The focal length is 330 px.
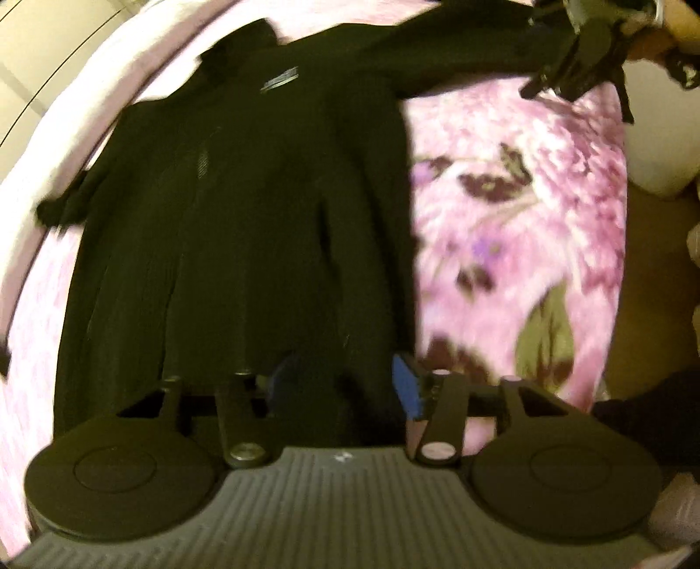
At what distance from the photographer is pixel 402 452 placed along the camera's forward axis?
0.063m

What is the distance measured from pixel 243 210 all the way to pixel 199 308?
0.281 feet

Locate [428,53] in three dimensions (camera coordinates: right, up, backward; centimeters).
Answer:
(8.6, 22.5, -25.9)

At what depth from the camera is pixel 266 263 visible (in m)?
0.225

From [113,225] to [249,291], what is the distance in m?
0.265

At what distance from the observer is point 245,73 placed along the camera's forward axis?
378 millimetres

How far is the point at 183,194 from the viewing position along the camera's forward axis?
300mm

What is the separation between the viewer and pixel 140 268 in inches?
11.04

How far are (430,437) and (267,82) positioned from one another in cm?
40.3

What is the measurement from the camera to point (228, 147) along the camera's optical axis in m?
0.304

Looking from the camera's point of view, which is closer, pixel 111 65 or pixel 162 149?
pixel 162 149

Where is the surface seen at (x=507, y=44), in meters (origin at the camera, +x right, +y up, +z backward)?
(0.166, 0.236, -0.233)

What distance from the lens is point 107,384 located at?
0.799ft

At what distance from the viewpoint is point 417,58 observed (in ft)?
0.859

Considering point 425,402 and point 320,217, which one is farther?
point 320,217

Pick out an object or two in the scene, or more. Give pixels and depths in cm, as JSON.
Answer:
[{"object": "matt black cloth jacket", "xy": [245, 228], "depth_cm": 24.4}]

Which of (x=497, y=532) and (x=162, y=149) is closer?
(x=497, y=532)
